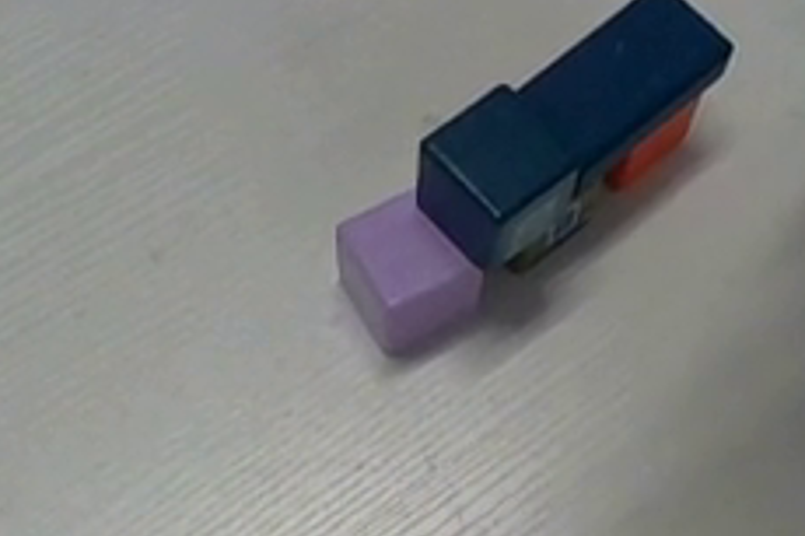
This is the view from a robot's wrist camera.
Any idea how wide the purple cube near (407, 282) is? Tell me briefly.
Answer:
The purple cube near (407, 282) is roughly 0.029 meters across.
Does the blue brick near (656, 54) measure less than 0.01 meters from side to side?
Answer:
no
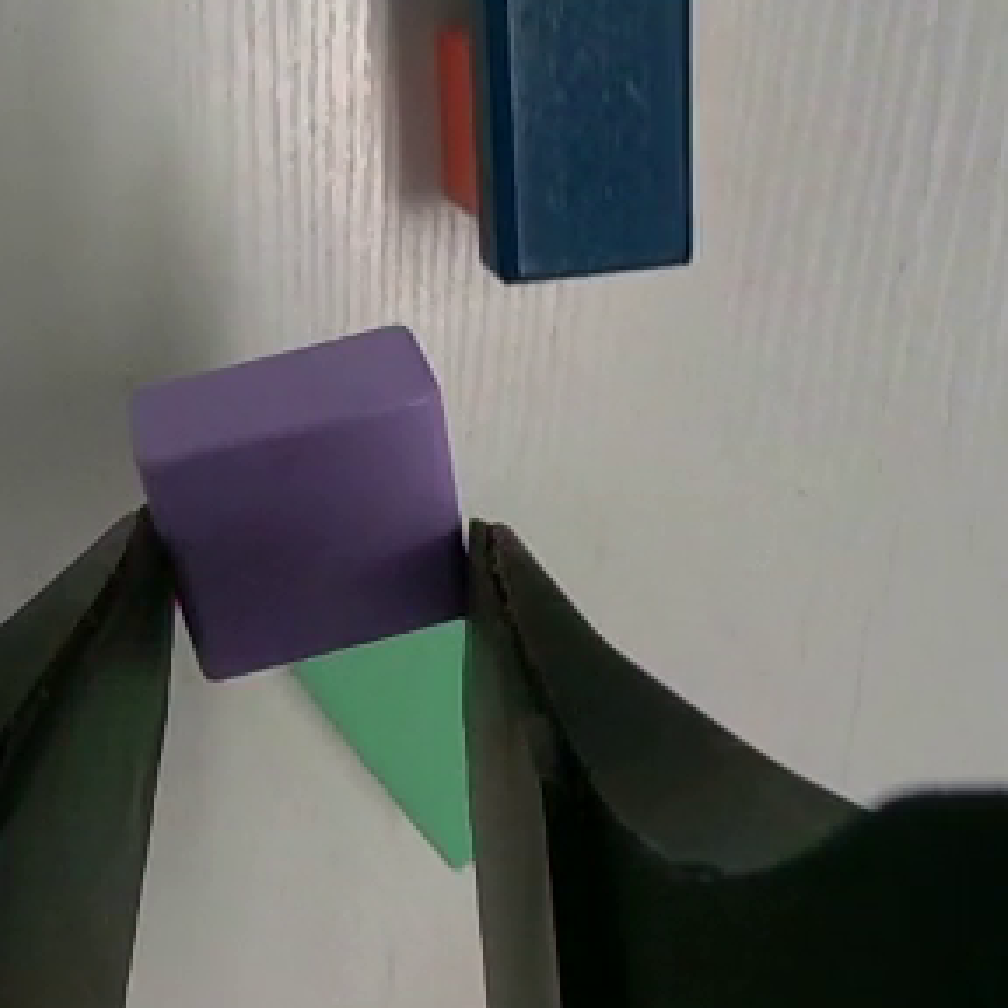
Any idea how wide the small purple cube near (295, 470) is? Tell me briefly.
Answer:
The small purple cube near (295, 470) is roughly 0.030 meters across.
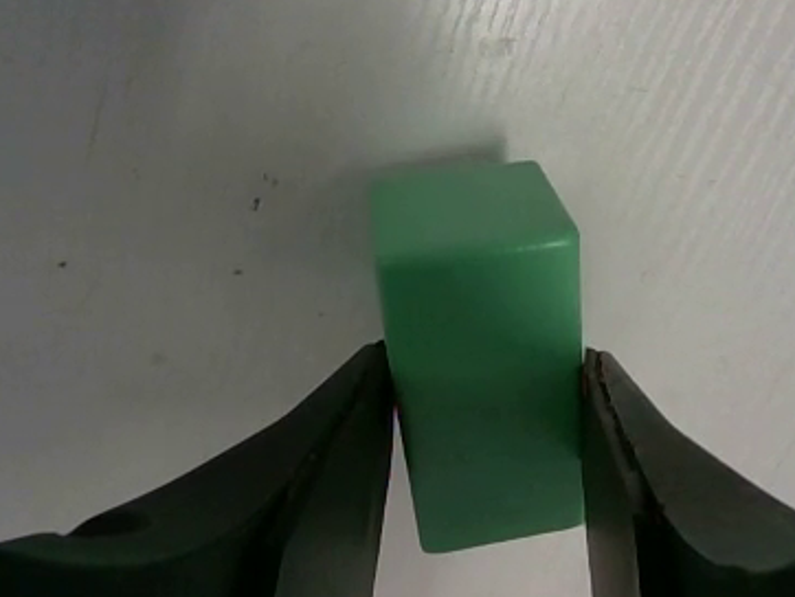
Any idea how wide the green block is? Tell me briefly.
Answer:
The green block is roughly 0.029 meters across.
